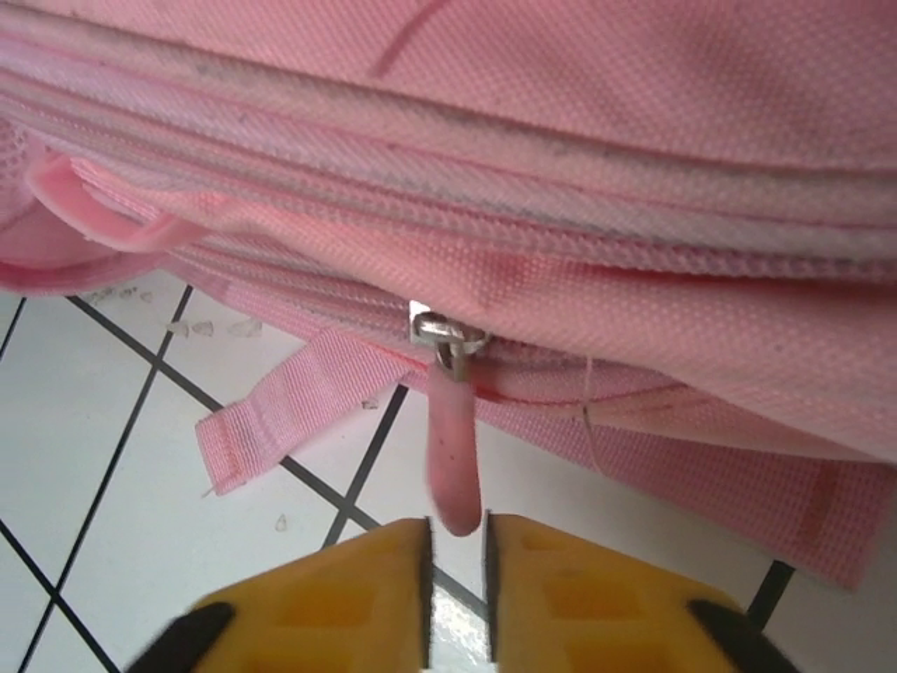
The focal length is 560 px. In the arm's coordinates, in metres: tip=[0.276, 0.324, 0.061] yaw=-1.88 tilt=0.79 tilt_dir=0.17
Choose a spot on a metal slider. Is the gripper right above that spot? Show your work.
Metal slider: at (446, 335)
Going straight down, the gripper lands at: (544, 520)
Error right in the picture ≈ 0.009 m (as if seen from straight overhead; perspective puts the point's pixel left of the landing spot)
Error up in the picture ≈ 0.031 m
Picture right, in the arm's axes = (cos(yaw), sin(yaw)) = (cos(-1.88), sin(-1.88)) = (-0.304, -0.953)
Picture up, in the arm's axes = (-sin(yaw), cos(yaw)) = (0.953, -0.304)
Move = error right * picture right + error up * picture up = 0.009 * (-0.304, -0.953) + 0.031 * (0.953, -0.304) = (0.027, -0.018) m
Target = tip + move = (0.276, 0.324) + (0.027, -0.018) = (0.303, 0.306) m
Distance to move = sqrt(0.027^2 + (-0.018)^2) = 0.032 m
Lined up (within 0.02 m)? 0.032 >= 0.02, so no
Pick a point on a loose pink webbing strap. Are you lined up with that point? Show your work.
Loose pink webbing strap: at (296, 400)
Going straight down, the gripper lands at: (544, 520)
Error right in the picture ≈ -0.078 m
Error up in the picture ≈ 0.035 m
Picture right, in the arm's axes = (cos(yaw), sin(yaw)) = (cos(-1.88), sin(-1.88)) = (-0.304, -0.953)
Picture up, in the arm's axes = (-sin(yaw), cos(yaw)) = (0.953, -0.304)
Move = error right * picture right + error up * picture up = -0.078 * (-0.304, -0.953) + 0.035 * (0.953, -0.304) = (0.057, 0.064) m
Target = tip + move = (0.276, 0.324) + (0.057, 0.064) = (0.333, 0.388) m
Distance to move = sqrt(0.057^2 + 0.064^2) = 0.086 m
Lined up (within 0.02 m)? 0.086 >= 0.02, so no
